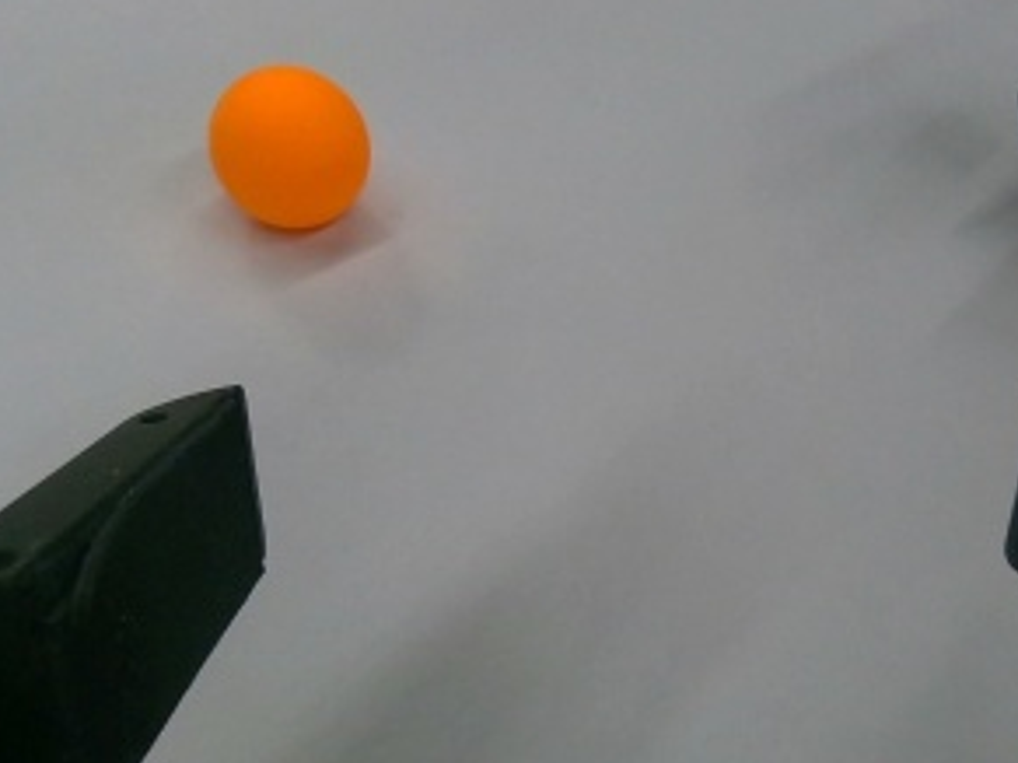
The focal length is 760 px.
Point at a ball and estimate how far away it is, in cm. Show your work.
Location: (288, 148)
Edge pixels: (288, 64), (288, 232)
Size in pixels = 232 - 64 = 168 px
Actual size ≈ 4.1 cm
Distance from the camera = focal length * actual size / size in pixels = 760 * 4.1 / 168 = 18.5 cm
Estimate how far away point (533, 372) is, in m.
0.194
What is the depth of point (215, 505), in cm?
8.1
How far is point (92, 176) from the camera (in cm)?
20.9
